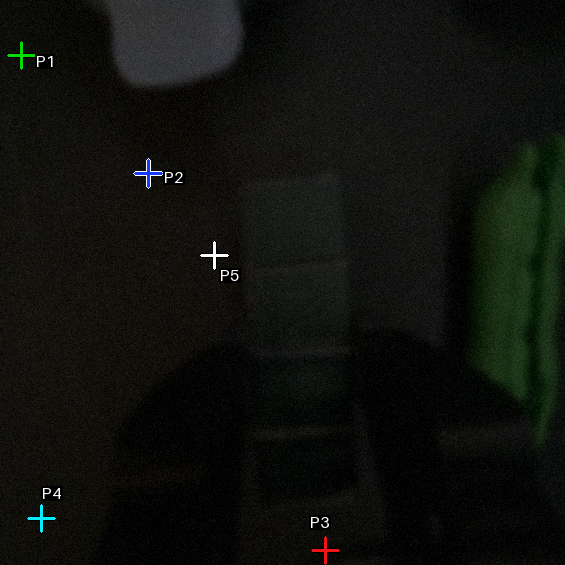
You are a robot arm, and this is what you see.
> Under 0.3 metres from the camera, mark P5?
Yes.
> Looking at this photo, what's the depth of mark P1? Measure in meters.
0.161
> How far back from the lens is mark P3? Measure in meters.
0.168
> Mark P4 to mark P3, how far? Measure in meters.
0.135
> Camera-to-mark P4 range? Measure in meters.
0.168
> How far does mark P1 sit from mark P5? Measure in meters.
0.111
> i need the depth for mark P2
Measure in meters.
0.162
